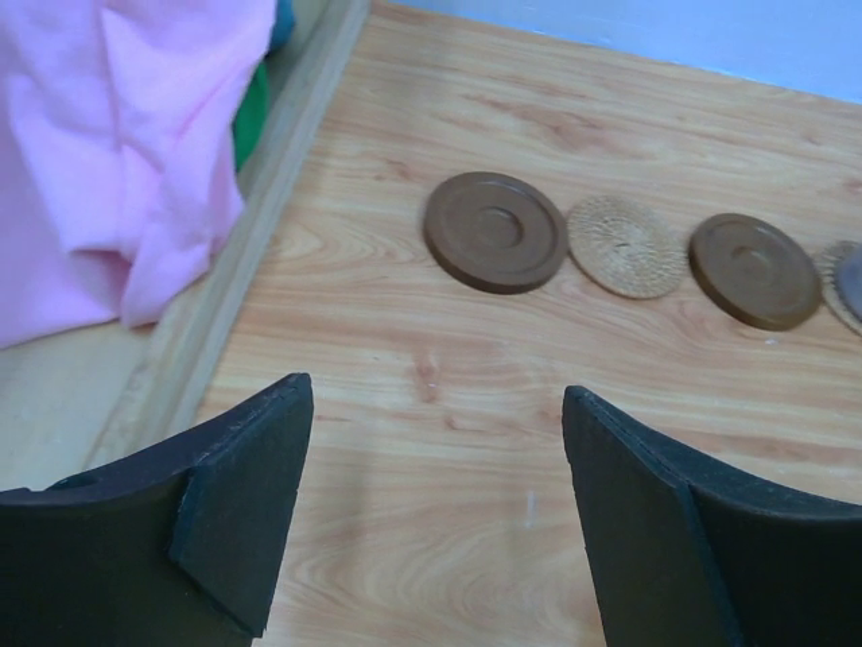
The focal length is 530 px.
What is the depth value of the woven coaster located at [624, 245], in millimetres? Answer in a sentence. Seen from the camera, the woven coaster located at [624, 245] lies at a depth of 407 mm.
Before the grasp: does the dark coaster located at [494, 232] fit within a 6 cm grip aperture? No.
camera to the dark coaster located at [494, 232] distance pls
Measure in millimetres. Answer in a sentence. Along the camera's viewing axis, the dark coaster located at [494, 232] is 391 mm out.
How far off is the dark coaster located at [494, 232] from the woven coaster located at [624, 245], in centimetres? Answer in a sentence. Between the woven coaster located at [624, 245] and the dark coaster located at [494, 232], the distance is 10.4 cm.
